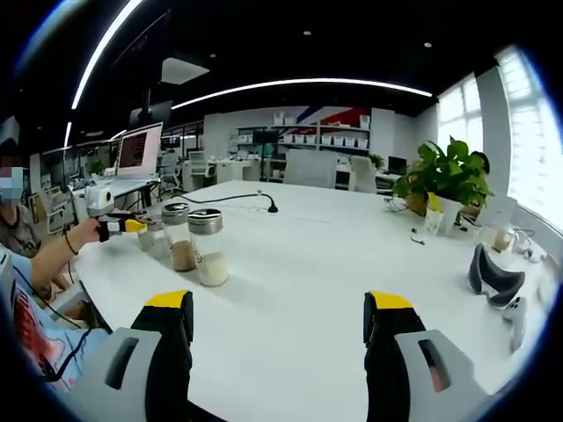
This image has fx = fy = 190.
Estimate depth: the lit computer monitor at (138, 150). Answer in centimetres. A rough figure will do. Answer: About 63 cm
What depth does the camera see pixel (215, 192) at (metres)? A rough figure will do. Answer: About 0.94 m
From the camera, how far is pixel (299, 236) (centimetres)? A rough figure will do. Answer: About 48 cm
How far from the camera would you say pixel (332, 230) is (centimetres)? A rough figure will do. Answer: About 53 cm
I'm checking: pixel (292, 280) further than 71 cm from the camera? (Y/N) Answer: N
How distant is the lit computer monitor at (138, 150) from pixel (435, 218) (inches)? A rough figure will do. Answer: About 48 in
